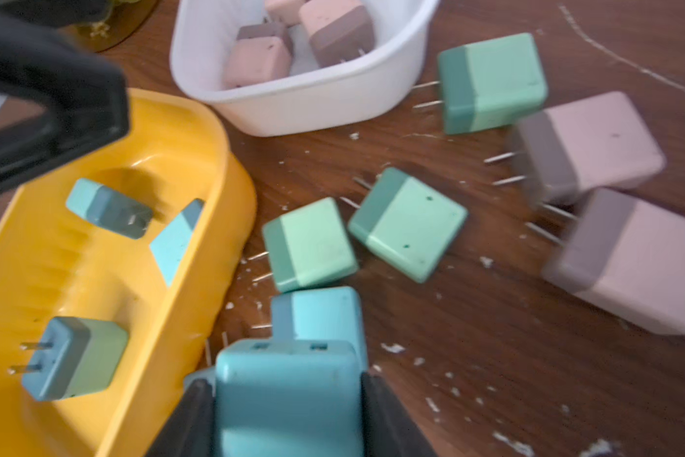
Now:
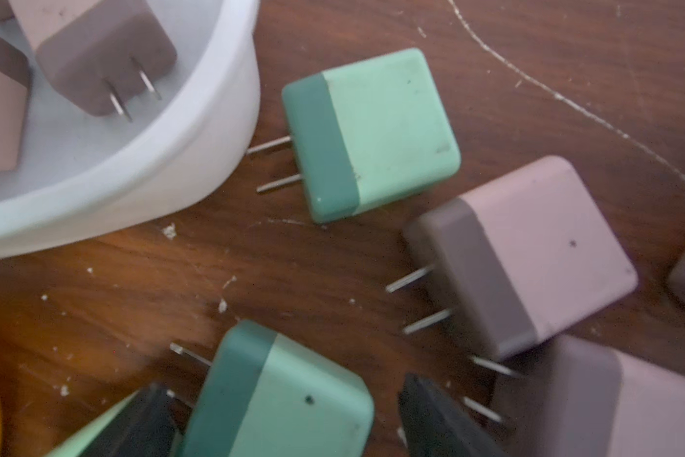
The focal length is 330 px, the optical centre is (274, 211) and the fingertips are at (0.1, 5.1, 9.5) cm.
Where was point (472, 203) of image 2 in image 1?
[549, 111]
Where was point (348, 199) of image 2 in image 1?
[469, 108]
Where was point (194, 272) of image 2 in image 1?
[365, 158]
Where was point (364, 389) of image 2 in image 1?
[463, 206]
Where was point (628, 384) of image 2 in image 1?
[640, 212]
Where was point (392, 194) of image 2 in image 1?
[498, 108]
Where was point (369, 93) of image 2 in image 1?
[492, 54]
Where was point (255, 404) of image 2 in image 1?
[398, 197]
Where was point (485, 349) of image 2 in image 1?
[543, 192]
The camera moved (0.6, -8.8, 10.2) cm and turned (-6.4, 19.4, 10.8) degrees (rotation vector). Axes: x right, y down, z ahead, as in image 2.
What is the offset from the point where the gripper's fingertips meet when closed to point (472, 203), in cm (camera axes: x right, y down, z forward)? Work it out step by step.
In image 1: (549, 111)
Lens distortion: small, but non-square pixels can throw off triangulation
Depth by eye ≈ 10.3 cm
Right of the camera = (x - centre x) * depth / focal length = (472 - 274) * 10.3 / 330 = 6.2 cm
Down from the camera = (y - centre y) * depth / focal length = (203 - 211) * 10.3 / 330 = -0.2 cm
Offset = (right, down, depth) - fingertips = (6.2, -0.2, 10.3) - (0.1, 5.1, 9.5) = (6.1, -5.3, 0.8) cm
Between the fingers? no
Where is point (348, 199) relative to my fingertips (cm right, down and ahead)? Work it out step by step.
In image 1: (469, 108)
Lens distortion: small, but non-square pixels can throw off triangulation
Depth by eye ≈ 10.7 cm
Right of the camera = (x - centre x) * depth / focal length = (348 - 274) * 10.7 / 330 = 2.4 cm
Down from the camera = (y - centre y) * depth / focal length = (199 - 211) * 10.7 / 330 = -0.4 cm
Offset = (right, down, depth) - fingertips = (2.4, -0.4, 10.7) - (0.1, 5.1, 9.5) = (2.3, -5.5, 1.2) cm
Between the fingers? no
